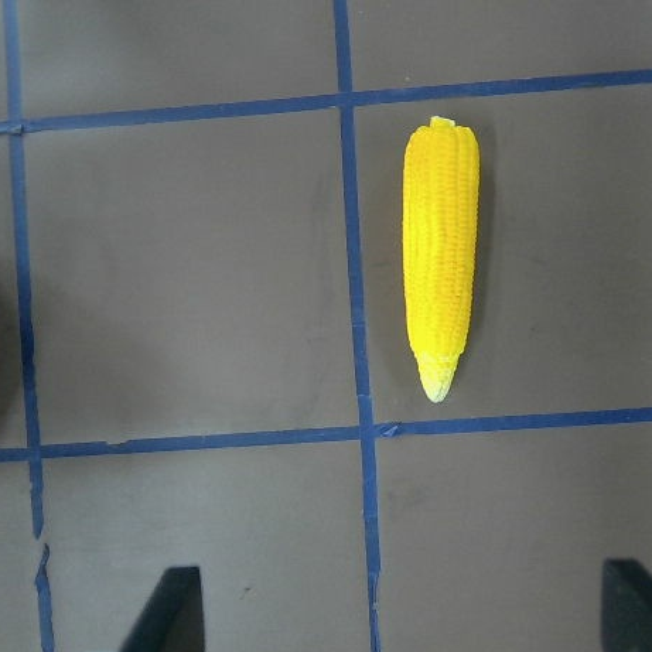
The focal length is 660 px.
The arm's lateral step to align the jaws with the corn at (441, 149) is 4cm right.
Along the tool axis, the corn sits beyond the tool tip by 28cm.
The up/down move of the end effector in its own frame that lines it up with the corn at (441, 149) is 15cm up.
